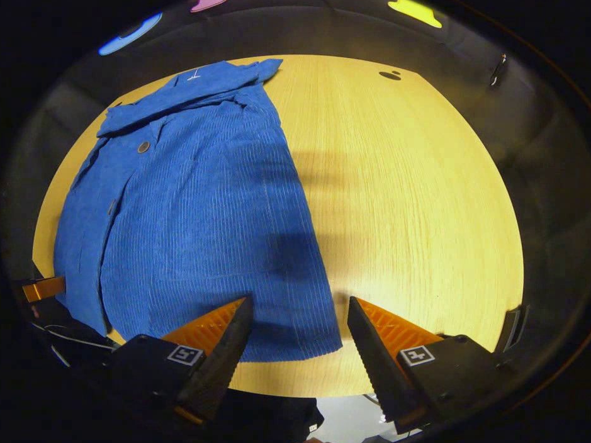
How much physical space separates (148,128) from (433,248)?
429 mm

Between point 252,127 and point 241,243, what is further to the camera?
point 252,127

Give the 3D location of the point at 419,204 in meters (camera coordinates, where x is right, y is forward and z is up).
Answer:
(0.125, 0.176, 0.021)

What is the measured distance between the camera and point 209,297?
0.462 feet

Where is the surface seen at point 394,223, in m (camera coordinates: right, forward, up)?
(0.090, 0.168, -0.002)

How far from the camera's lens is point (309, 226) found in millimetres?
165

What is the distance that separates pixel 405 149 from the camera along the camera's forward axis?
0.20 metres

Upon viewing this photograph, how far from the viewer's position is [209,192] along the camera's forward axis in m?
0.18

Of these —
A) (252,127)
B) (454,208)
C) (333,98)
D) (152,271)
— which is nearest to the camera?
(152,271)

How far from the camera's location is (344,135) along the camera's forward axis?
0.21 meters

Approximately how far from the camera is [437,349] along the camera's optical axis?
0.06 meters

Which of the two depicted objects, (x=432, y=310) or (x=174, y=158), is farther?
(x=174, y=158)

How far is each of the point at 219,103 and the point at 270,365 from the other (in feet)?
1.23

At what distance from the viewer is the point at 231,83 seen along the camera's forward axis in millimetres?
245

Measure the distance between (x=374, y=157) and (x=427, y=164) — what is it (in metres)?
0.07

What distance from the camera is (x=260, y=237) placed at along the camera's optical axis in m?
0.16

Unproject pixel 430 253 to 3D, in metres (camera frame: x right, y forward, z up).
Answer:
(0.125, 0.156, -0.032)

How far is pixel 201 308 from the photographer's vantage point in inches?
5.38

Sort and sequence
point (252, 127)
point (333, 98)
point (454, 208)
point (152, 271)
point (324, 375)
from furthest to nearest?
point (333, 98) → point (252, 127) → point (454, 208) → point (152, 271) → point (324, 375)

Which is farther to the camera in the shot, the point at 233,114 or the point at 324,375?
the point at 233,114

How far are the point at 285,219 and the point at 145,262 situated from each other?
14.0cm

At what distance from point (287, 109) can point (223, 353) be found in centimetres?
29.6

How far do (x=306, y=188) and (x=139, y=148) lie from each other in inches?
9.69
